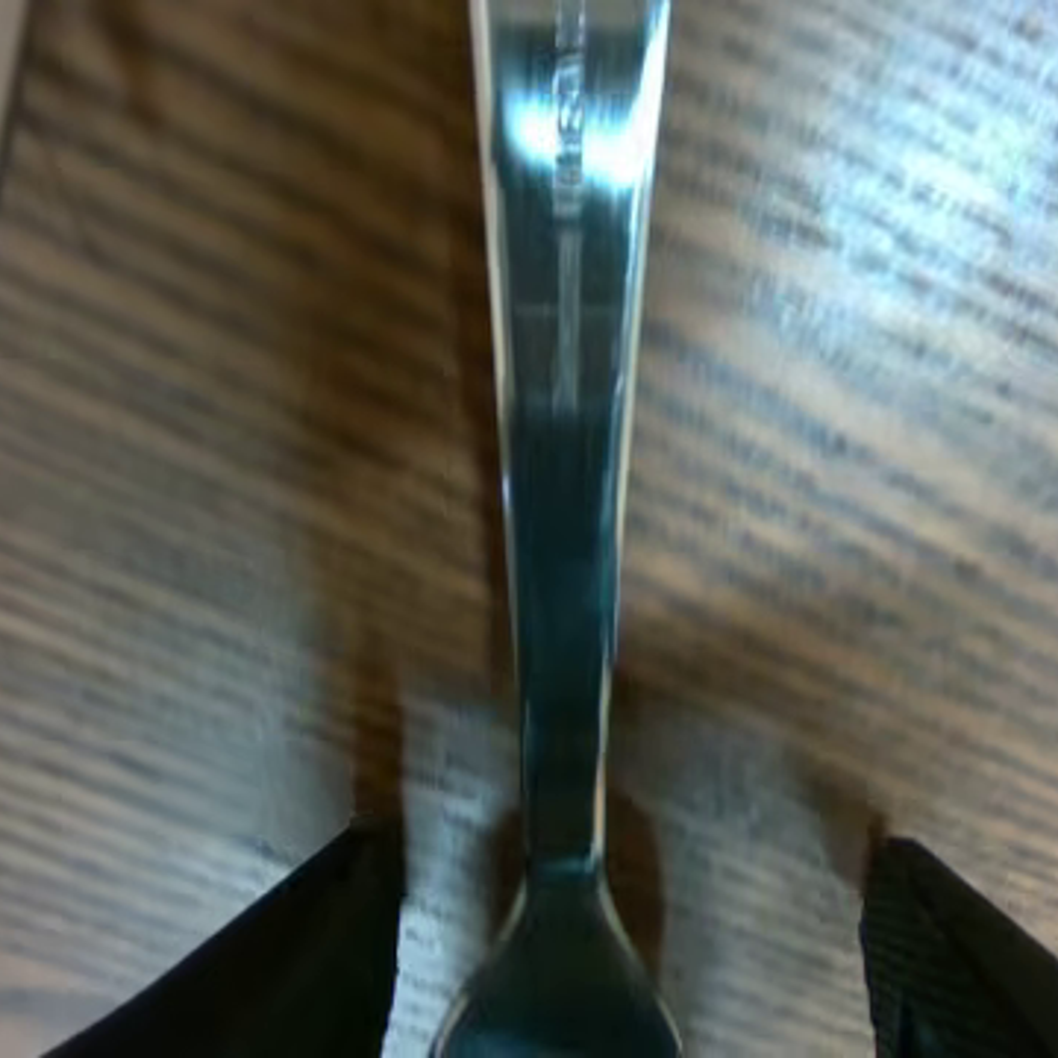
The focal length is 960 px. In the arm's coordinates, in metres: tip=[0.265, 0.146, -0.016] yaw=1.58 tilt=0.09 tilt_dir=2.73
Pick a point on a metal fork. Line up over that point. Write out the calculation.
Metal fork: at (568, 442)
Where the gripper would land: (625, 869)
Offset right in the picture ~ -0.006 m
Offset up in the picture ~ 0.044 m
Picture right, in the arm's axes = (cos(yaw), sin(yaw)) = (cos(1.58), sin(1.58)) = (-0.009, 1.000)
Picture up, in the arm's axes = (-sin(yaw), cos(yaw)) = (-1.000, -0.009)
Move = offset right * picture right + offset up * picture up = -0.006 * (-0.009, 1.000) + 0.044 * (-1.000, -0.009) = (-0.044, -0.006) m
New position = tip + move = (0.265, 0.146) + (-0.044, -0.006) = (0.221, 0.140) m
Length of the move = sqrt((-0.044)**2 + (-0.006)**2) = 0.044 m
Lined up to begin with (within 0.02 m)? 0.044 >= 0.02, so no
